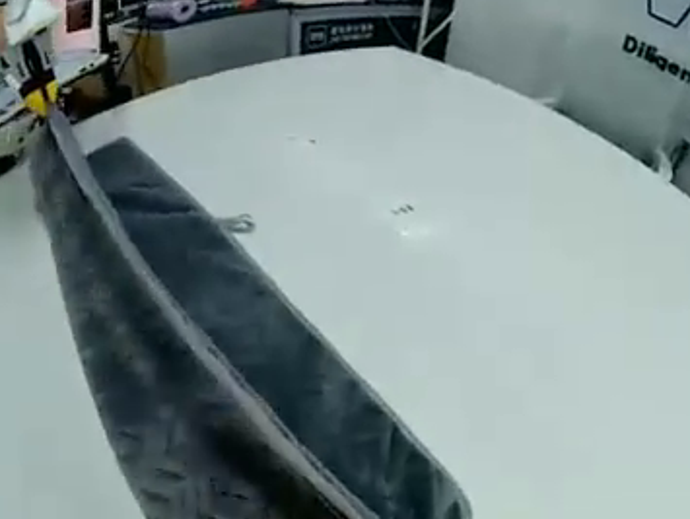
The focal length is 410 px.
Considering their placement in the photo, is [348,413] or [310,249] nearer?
[348,413]

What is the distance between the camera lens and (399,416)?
267 mm

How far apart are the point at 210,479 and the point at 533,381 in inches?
9.70

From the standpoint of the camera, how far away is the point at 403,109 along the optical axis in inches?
27.26

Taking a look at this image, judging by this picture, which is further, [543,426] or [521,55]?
[521,55]

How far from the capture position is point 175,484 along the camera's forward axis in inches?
8.21

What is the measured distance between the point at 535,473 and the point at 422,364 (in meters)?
0.12

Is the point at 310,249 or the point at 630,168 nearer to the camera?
the point at 310,249

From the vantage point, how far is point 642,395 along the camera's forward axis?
274mm

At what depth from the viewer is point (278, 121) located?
2.107ft

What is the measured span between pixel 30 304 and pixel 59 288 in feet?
0.13

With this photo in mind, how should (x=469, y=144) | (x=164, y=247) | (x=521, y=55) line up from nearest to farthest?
1. (x=164, y=247)
2. (x=469, y=144)
3. (x=521, y=55)

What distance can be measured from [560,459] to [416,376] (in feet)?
0.41

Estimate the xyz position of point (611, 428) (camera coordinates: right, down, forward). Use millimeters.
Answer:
(210, 125, 252)

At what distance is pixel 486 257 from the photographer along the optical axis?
397 mm

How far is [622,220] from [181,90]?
0.88m

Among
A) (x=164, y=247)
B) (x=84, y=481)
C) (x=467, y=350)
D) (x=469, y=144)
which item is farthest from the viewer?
(x=469, y=144)

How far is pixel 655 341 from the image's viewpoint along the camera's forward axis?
0.32 meters

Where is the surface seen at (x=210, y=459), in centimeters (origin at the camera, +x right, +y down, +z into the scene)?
(-8.2, 11.5, 21.3)

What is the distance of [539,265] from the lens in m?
0.39

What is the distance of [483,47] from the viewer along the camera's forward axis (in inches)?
89.29

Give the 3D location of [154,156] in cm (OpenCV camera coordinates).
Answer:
(-29.0, -16.9, 57.0)

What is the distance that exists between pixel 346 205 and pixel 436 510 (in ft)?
1.08
